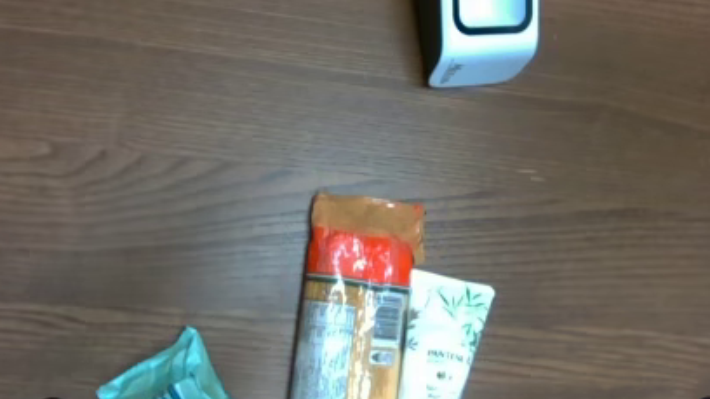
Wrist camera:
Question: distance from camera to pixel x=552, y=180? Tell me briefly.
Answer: Looks like 21.2in.

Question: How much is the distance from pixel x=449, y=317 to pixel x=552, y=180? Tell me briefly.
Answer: Approximately 6.9in.

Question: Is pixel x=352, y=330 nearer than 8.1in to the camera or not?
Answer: no

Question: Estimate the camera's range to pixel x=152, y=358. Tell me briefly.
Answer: It's about 16.8in away.

